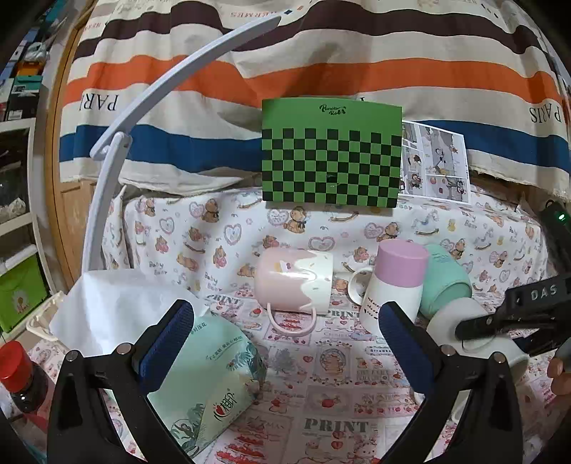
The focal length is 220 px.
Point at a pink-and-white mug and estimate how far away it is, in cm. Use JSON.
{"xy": [293, 281], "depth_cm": 24.7}
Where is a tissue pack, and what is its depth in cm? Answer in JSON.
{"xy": [211, 378], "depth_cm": 13.7}
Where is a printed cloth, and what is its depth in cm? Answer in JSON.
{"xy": [321, 374], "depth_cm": 18.5}
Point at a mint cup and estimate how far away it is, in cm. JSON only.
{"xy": [445, 281], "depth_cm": 20.9}
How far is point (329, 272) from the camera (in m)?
0.245
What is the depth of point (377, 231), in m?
0.282
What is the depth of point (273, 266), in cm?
25.6
